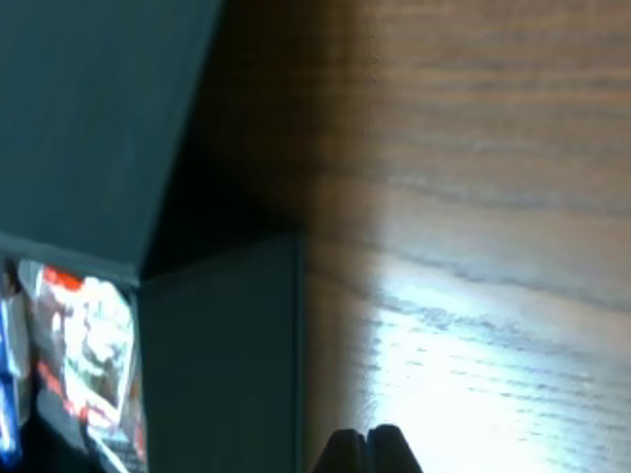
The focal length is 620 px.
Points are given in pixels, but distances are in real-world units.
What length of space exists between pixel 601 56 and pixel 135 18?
0.454 ft

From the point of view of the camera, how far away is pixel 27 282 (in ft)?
1.005

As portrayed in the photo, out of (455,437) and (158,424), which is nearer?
(158,424)

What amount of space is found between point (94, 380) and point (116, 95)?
155 millimetres

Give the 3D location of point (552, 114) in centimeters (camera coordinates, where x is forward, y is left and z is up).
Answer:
(17.8, -7.0, 3.6)

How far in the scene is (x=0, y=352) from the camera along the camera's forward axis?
1.049 ft

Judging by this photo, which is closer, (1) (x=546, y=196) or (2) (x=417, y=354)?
(1) (x=546, y=196)

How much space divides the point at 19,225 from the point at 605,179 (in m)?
0.177

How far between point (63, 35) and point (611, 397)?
21.2 centimetres

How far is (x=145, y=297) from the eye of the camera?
17.5 cm

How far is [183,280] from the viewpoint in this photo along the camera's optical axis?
0.610 ft

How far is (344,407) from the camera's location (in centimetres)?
24.3

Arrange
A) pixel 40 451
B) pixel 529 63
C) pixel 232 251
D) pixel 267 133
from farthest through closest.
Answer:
pixel 40 451 > pixel 267 133 > pixel 232 251 > pixel 529 63

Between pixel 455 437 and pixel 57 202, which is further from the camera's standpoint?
pixel 455 437

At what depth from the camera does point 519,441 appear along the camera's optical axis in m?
0.206

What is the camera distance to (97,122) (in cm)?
19.0

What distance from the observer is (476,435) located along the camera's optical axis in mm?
214

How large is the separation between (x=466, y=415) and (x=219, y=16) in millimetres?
154

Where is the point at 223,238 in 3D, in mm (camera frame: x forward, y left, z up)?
(212, 31, -1)

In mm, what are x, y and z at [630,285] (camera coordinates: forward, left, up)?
(176, -93, -15)

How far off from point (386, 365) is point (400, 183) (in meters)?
0.069

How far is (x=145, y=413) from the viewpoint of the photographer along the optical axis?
0.181 meters

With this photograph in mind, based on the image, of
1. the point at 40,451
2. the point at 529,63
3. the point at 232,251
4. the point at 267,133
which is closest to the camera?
the point at 529,63
